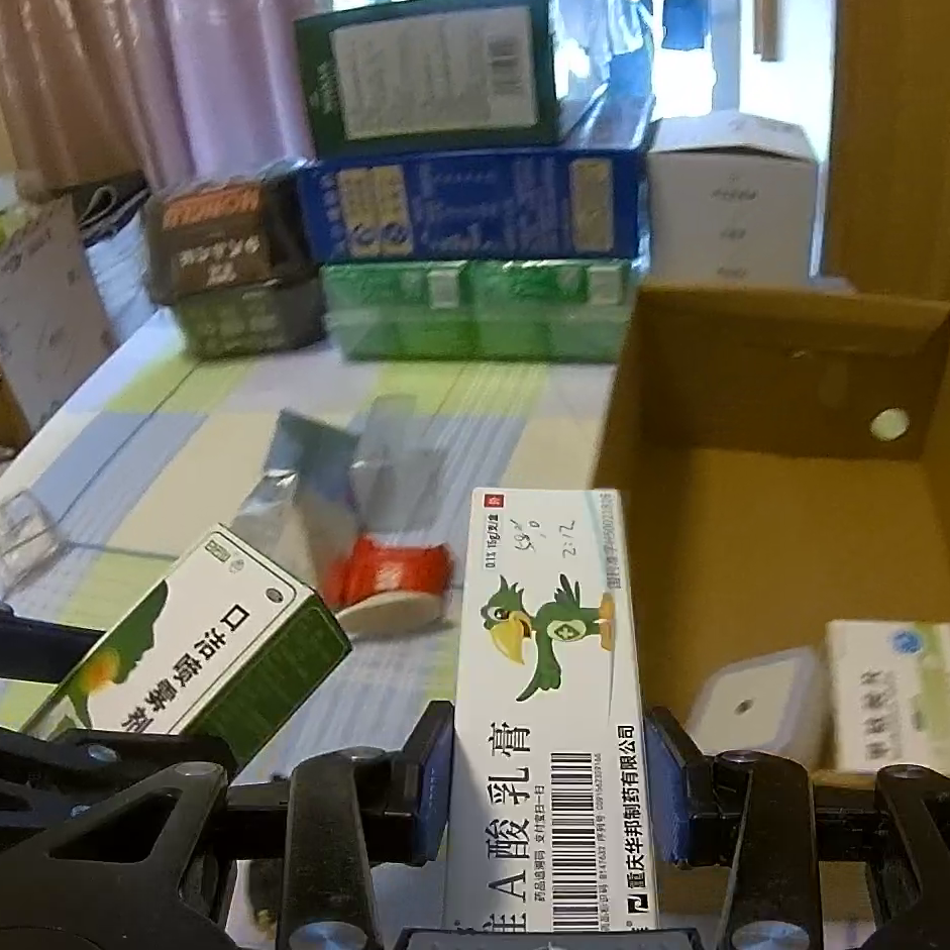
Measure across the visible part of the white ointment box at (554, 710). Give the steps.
Actual size ≈ 3.4 cm
Endpoints: (455, 709), (642, 712)
Size in pixels = √((642 - 455)² + (712 - 709)²) = 187 px
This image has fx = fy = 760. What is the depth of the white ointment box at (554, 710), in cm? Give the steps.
Distance = focal length × actual size / size in pixels = 760 × 3.4 / 187 = 13.8 cm
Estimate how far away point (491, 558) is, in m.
0.16
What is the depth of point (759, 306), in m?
0.43
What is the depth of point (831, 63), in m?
0.55
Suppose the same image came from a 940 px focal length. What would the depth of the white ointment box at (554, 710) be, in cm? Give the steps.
Distance = focal length × actual size / size in pixels = 940 × 3.4 / 187 = 17.1 cm
